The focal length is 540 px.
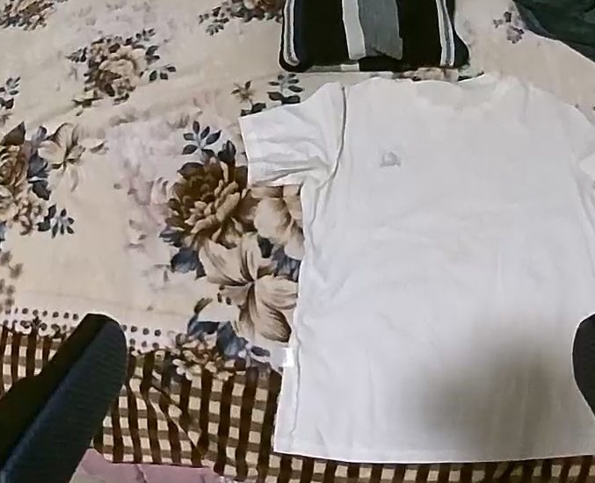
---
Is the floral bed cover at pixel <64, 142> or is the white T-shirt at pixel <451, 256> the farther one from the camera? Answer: The floral bed cover
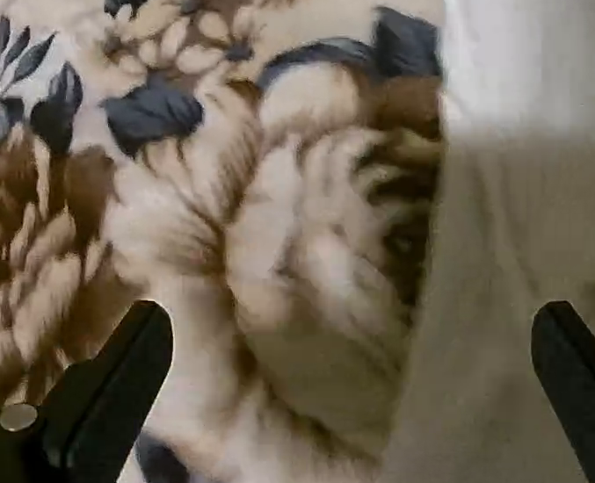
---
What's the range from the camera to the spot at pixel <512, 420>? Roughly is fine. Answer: 17 cm
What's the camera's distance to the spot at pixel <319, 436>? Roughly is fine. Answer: 18 cm
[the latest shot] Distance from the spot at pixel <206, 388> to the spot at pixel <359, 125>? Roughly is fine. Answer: 12 cm
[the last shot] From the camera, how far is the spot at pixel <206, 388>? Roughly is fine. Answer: 19 cm
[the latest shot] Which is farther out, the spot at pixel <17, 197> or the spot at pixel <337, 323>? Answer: The spot at pixel <17, 197>
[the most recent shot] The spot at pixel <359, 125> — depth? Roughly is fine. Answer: 21 cm
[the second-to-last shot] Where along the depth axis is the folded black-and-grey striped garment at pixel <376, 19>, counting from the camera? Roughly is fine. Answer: 83 cm
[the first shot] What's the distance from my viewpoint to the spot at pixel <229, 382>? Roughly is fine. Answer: 70 cm
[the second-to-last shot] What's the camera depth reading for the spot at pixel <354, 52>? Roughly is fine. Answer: 81 cm
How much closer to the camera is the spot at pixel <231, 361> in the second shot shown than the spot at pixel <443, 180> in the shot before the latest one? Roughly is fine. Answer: 58 cm
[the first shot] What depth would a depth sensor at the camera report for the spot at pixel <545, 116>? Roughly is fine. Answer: 78 cm
